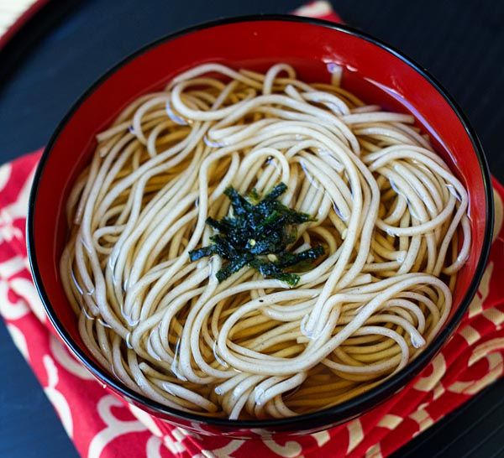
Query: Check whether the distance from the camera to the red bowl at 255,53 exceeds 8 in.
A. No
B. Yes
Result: B. Yes
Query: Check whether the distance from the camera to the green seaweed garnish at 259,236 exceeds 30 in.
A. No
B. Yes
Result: A. No
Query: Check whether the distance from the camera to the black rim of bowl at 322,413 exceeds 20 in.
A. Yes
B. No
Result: B. No
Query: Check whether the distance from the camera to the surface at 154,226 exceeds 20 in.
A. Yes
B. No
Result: B. No
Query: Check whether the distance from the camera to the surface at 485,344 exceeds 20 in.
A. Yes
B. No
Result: B. No
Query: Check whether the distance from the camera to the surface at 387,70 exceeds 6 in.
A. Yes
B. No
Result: A. Yes
